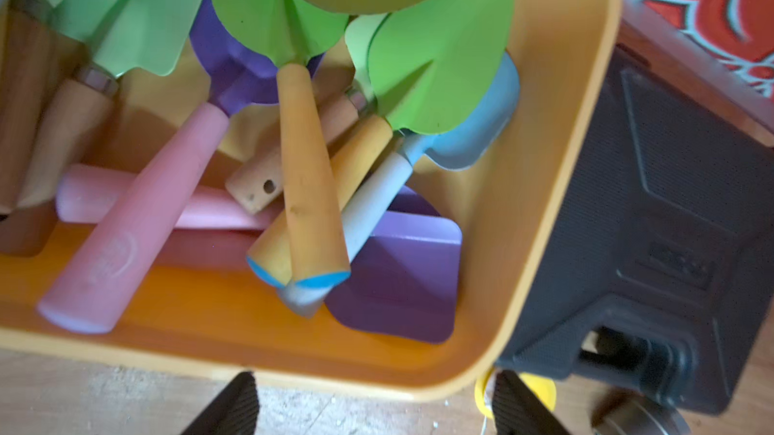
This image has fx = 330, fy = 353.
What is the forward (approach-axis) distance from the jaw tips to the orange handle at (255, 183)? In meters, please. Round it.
0.09
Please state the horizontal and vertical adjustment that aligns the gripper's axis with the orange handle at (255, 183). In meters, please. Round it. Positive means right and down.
(-0.06, -0.02)
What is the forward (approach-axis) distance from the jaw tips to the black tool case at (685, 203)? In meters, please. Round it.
0.12
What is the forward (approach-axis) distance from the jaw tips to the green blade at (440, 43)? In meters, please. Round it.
0.16
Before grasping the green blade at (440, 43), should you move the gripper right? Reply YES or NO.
YES
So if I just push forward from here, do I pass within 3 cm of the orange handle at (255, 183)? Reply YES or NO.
NO
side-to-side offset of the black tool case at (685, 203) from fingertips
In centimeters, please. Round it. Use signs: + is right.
20
